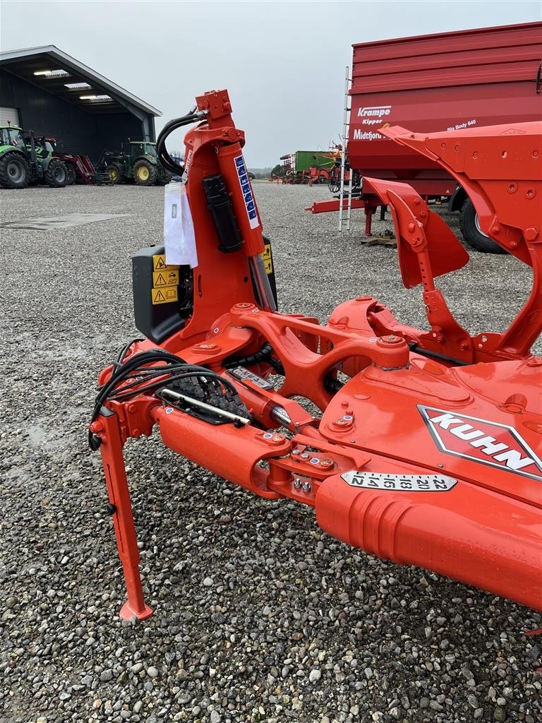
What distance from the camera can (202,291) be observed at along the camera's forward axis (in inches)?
112

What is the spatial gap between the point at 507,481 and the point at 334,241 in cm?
807

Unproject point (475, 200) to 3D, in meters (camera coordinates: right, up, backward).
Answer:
(0.77, 0.61, -2.02)

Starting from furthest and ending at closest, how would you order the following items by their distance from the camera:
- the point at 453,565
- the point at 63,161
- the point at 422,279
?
the point at 63,161 → the point at 422,279 → the point at 453,565

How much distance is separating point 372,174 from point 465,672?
7832 millimetres

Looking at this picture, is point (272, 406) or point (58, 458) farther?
point (58, 458)

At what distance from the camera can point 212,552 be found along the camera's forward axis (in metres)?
2.31

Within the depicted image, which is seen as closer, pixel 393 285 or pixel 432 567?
pixel 432 567

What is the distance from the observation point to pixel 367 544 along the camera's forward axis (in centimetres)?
147

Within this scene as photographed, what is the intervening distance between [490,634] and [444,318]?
134 centimetres

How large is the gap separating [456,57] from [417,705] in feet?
26.3

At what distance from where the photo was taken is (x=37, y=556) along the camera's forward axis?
229cm

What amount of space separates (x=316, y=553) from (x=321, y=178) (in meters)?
28.8

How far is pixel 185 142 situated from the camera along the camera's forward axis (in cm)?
260

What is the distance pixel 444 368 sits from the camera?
85.0 inches

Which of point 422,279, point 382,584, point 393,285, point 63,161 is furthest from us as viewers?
point 63,161

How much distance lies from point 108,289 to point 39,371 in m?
2.51

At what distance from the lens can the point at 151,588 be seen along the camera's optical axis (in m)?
2.13

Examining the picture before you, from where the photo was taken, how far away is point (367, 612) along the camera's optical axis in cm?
201

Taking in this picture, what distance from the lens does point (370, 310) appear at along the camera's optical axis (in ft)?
9.20

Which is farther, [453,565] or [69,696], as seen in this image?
[69,696]

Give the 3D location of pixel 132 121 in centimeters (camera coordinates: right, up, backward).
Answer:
(-726, 1258, -2795)

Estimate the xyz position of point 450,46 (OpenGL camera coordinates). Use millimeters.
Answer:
(2483, 4346, -7379)
